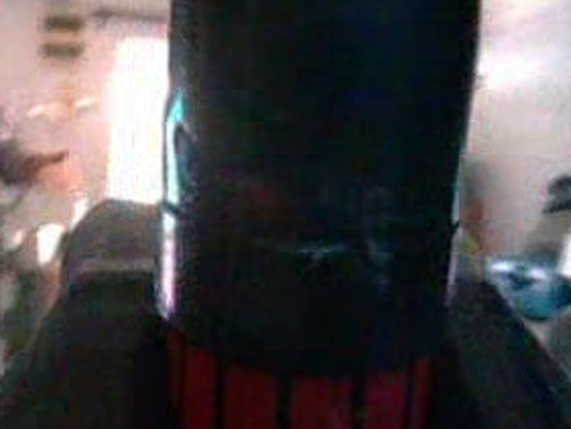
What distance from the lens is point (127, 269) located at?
0.228ft

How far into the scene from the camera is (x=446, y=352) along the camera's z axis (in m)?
0.066

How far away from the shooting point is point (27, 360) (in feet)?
0.213

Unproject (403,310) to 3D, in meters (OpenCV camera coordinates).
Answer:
(0.008, 0.007, 0.060)

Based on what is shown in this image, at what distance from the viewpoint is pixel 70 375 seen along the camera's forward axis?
0.061 meters

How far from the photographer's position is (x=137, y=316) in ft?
0.214

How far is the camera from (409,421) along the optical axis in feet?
0.204

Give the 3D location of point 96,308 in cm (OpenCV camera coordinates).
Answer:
(-1.5, 0.8, 6.6)

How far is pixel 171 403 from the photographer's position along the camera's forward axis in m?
0.062

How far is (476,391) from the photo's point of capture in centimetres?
6.4

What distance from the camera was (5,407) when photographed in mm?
61

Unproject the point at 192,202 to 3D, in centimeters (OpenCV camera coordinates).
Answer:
(-0.7, -0.1, 5.9)
